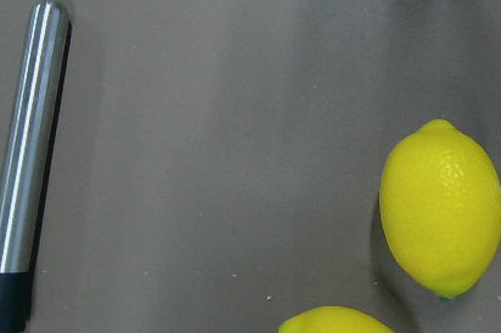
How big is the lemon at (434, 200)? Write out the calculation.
Physical size ≈ 7.2 cm
Edges: (389, 155), (492, 258)
Size in the image = √((492 - 389)² + (258 - 155)²) = 146 px
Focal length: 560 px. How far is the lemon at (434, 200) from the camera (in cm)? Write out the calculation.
Distance from the camera = focal length · physical size / size in the image = 560 · 7.2 / 146 = 27.6 cm
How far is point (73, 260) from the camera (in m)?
0.35
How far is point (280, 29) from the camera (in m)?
0.37
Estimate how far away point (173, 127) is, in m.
0.36
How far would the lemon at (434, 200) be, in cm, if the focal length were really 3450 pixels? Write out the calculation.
Distance from the camera = focal length · physical size / size in the image = 3450 · 7.2 / 146 = 170.1 cm
